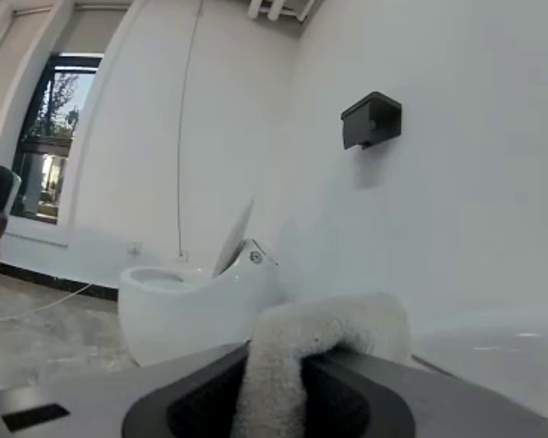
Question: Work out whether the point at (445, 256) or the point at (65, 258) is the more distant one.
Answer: the point at (65, 258)

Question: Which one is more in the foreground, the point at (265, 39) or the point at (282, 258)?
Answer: the point at (282, 258)

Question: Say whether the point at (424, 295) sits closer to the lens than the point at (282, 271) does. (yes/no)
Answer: yes

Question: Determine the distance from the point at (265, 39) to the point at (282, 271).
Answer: 222 cm

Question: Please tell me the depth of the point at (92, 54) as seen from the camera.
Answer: 160 cm

